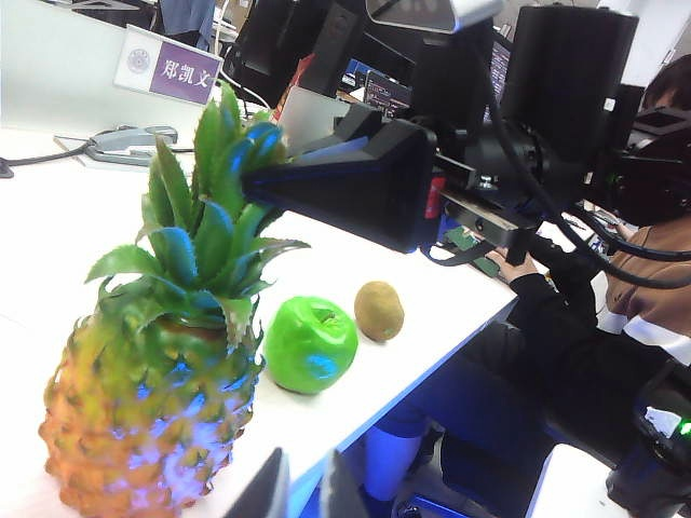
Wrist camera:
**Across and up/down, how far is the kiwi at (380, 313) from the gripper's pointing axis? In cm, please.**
You'd move 3.4 centimeters right and 23.0 centimeters down.

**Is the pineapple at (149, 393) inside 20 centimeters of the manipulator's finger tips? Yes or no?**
Yes.

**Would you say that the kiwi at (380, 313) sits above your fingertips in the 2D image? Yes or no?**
Yes.

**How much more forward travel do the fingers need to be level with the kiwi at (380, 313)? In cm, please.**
37.4 centimeters ahead.

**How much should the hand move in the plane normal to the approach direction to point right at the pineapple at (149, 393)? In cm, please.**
It's 8.0 centimeters left and 7.4 centimeters down.

